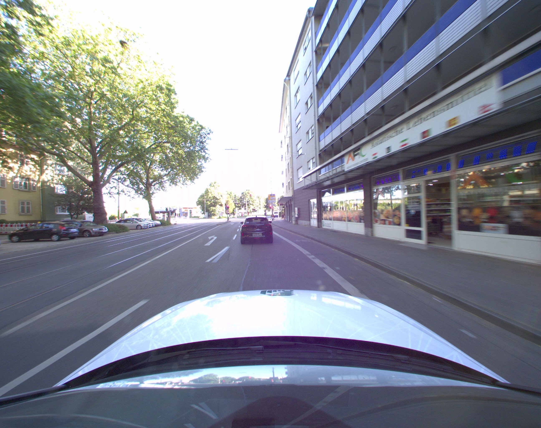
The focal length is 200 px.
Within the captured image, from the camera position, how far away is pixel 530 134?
4.82 meters

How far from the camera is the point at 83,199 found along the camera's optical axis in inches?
1136

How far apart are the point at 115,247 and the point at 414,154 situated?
1392 centimetres

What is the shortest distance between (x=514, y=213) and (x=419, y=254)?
2.23 m

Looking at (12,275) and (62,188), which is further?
(62,188)

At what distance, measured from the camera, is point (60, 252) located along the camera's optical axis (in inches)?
372

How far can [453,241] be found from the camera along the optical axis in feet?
20.7

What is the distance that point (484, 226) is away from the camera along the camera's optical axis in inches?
217

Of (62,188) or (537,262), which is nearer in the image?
(537,262)

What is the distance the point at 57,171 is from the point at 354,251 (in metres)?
41.8

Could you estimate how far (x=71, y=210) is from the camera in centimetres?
2789

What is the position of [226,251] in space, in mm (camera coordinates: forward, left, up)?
(8329, 1944, -1581)

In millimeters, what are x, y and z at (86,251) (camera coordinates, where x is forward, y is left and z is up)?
(9268, 8581, -1770)

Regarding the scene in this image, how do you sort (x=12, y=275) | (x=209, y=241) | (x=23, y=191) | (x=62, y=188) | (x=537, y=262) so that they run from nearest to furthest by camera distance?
1. (x=537, y=262)
2. (x=12, y=275)
3. (x=209, y=241)
4. (x=23, y=191)
5. (x=62, y=188)

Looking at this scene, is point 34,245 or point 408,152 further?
point 34,245

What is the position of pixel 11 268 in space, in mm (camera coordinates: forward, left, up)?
(6637, 8619, -1785)

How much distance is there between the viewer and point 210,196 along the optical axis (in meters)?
77.9

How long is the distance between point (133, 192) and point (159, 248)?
3457 centimetres

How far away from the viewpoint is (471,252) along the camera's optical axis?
5775 millimetres

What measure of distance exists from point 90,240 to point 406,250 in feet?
67.6

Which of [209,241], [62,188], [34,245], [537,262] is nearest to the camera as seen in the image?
[537,262]

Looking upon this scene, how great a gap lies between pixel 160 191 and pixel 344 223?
39991 millimetres

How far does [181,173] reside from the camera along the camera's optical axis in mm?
39524
